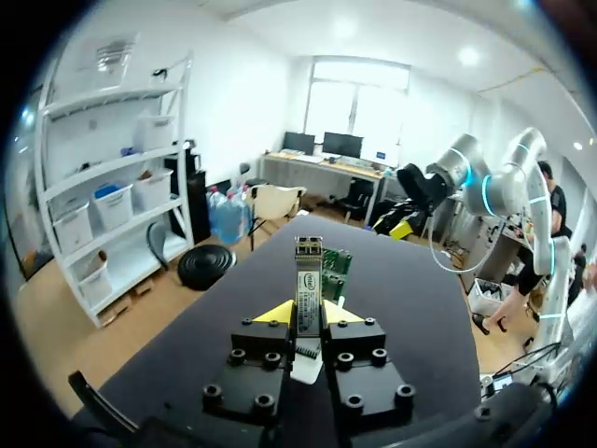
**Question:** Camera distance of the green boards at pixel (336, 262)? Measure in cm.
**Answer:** Its depth is about 36.9 centimeters.

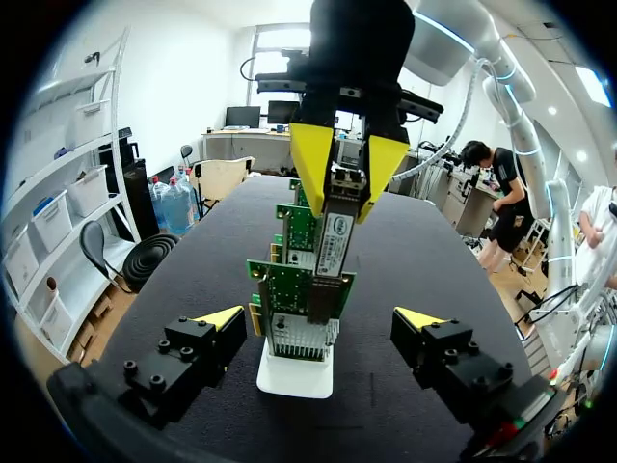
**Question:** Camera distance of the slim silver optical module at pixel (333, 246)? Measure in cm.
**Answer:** Its depth is about 10.5 centimeters.

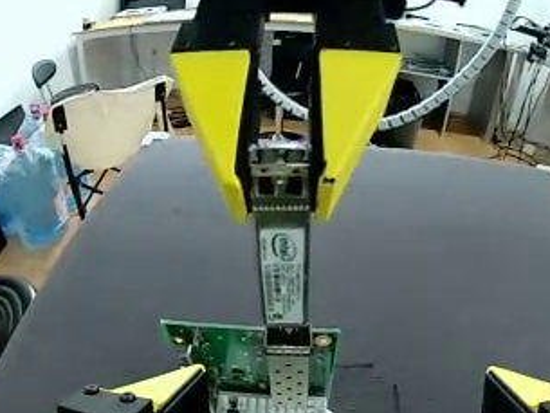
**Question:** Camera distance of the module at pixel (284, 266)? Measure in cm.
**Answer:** Its depth is about 10.0 centimeters.

